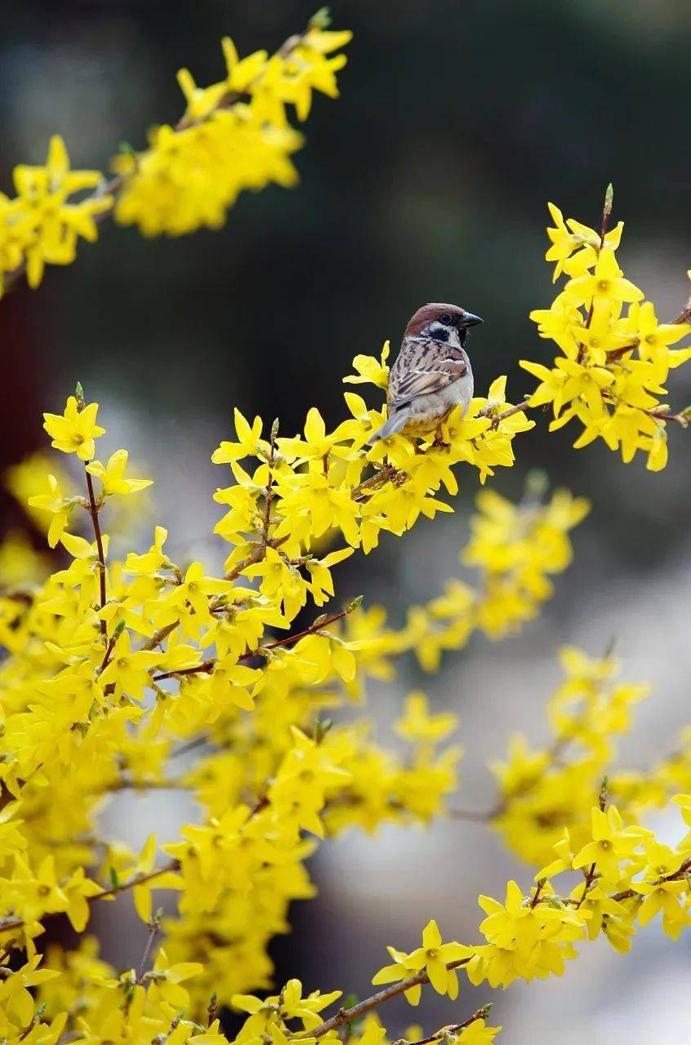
To pick up the bird, how wide is it across?
[A] 12cm [B] 6cm
[B]
From where this photo was taken, how far away is the bird?
[A] 244cm [B] 51cm [C] 112cm
[C]
I need the actual distance from the bird at (429, 371) to the brown branch at (261, 649), not the on-screen one.
[A] 23cm [B] 43cm [C] 13cm [D] 7cm
[A]
